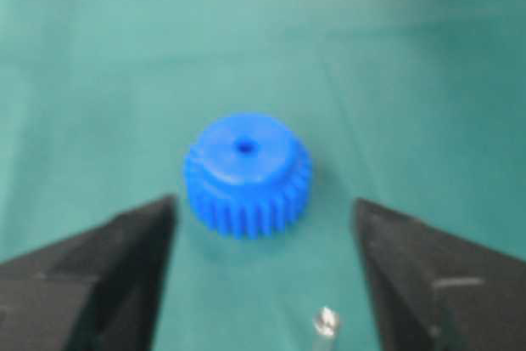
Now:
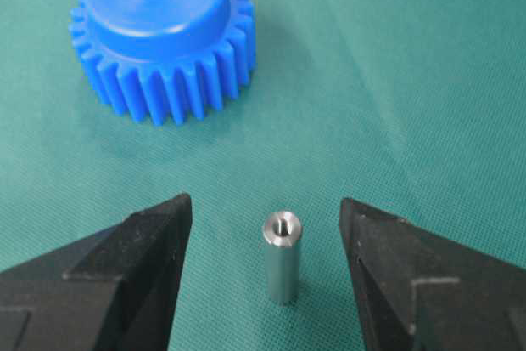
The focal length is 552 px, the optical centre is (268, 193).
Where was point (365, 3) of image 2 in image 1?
[391, 158]
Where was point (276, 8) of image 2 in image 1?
[325, 156]
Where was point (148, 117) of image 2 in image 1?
[231, 233]
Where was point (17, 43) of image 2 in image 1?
[138, 170]
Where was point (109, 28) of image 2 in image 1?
[214, 173]
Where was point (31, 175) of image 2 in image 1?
hidden
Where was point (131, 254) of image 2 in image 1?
on the gripper
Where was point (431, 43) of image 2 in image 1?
[438, 192]
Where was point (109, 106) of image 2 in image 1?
[203, 222]
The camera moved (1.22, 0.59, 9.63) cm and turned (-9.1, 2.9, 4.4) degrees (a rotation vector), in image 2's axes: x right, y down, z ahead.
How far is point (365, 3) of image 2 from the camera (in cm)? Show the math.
In image 1: (391, 158)
Lens distortion: small
Corrected for the turn = (391, 158) rotated by (9.1, -2.9, -4.4) degrees = (358, 61)
Parallax in y = 61 - 3 = 58 px
Pixels from centre = 61 - 193 = -132 px
Depth = (focal length · move down - pixels from centre · move ahead) / parallax = (552 · 0.59 - (-132) · 9.63) / 58 = (325.68 - (-1271.16)) / 58 = 1596.84 / 58 = 27.5 cm
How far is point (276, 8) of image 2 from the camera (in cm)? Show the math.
In image 1: (325, 156)
Lens distortion: small
Corrected for the turn = (325, 156) rotated by (9.1, -2.9, -4.4) degrees = (291, 63)
Parallax in y = 63 - 8 = 55 px
Pixels from centre = 63 - 193 = -130 px
Depth = (focal length · move down - pixels from centre · move ahead) / parallax = (552 · 0.59 - (-130) · 9.63) / 55 = (325.68 - (-1251.9)) / 55 = 1577.58 / 55 = 28.7 cm
